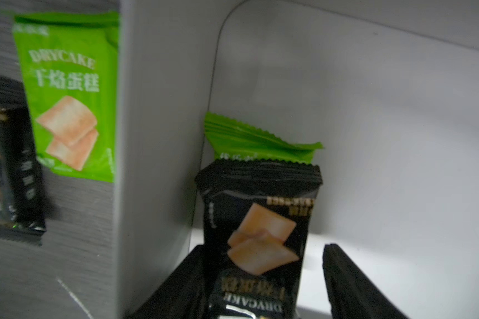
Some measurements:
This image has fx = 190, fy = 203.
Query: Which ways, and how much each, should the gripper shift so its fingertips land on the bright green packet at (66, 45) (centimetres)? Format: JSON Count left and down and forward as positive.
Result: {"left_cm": 8.1, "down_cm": -9.1, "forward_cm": 2.6}
